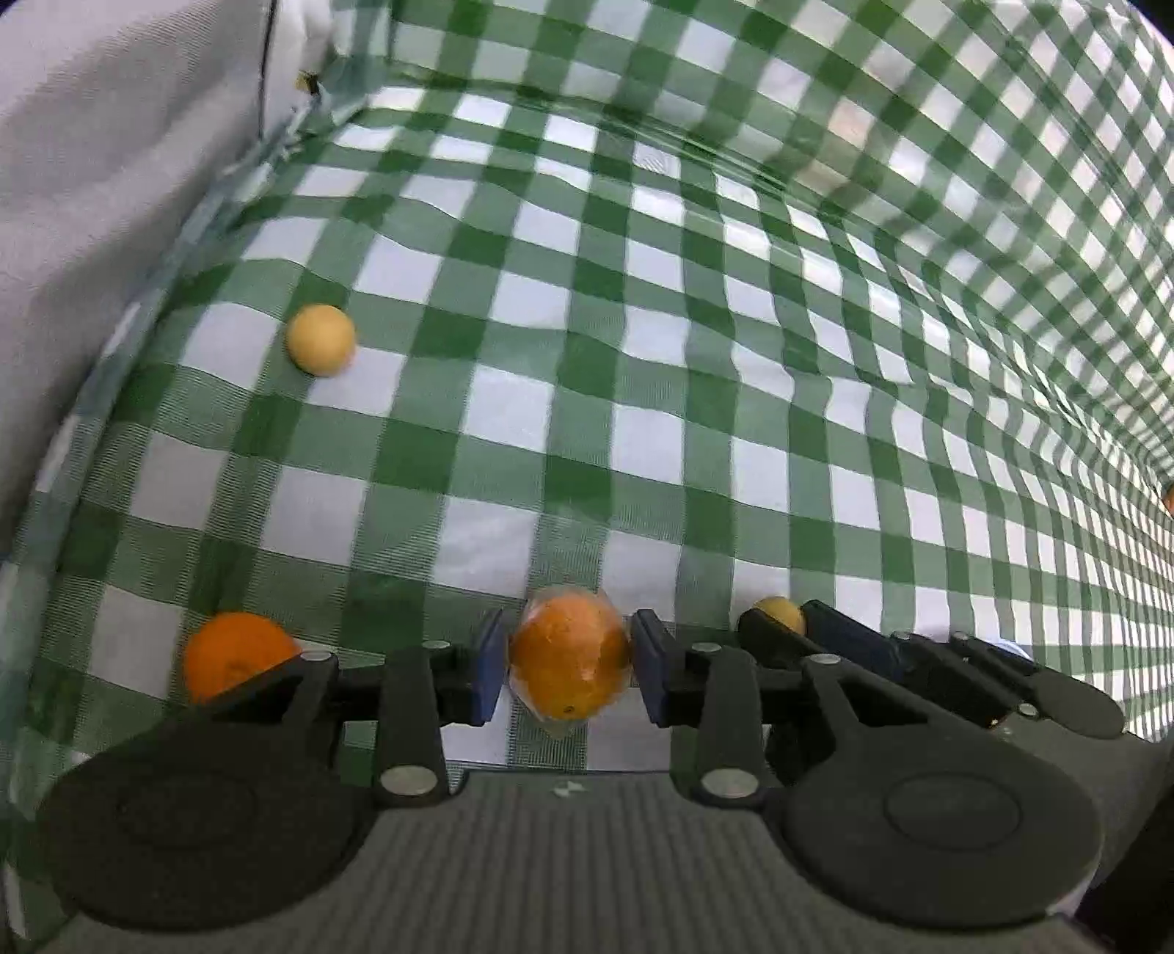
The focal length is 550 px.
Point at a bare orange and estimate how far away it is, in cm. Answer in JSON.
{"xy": [235, 654], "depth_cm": 12.6}
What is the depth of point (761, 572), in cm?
23.1
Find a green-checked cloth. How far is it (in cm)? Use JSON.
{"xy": [661, 368], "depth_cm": 24.9}
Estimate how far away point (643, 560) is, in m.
0.212
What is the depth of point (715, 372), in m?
0.259
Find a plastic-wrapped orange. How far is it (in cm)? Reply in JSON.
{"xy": [569, 661], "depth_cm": 13.4}
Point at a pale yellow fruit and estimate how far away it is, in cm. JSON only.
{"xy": [321, 340], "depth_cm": 18.1}
